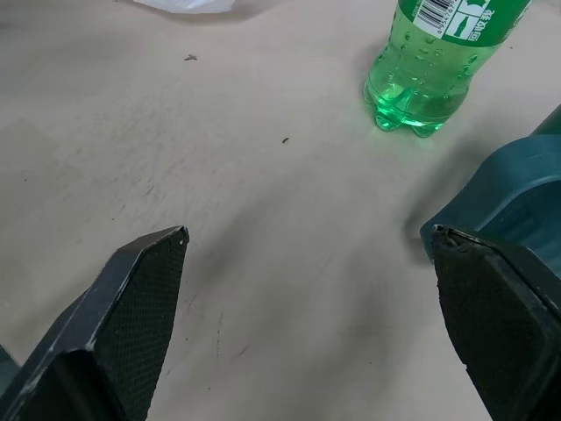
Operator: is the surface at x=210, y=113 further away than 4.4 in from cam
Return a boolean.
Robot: true
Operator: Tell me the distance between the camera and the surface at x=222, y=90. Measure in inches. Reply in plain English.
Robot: From the look of it, the surface at x=222, y=90 is 7.8 in from the camera.
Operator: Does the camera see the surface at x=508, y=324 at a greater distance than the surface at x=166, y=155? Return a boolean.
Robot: false
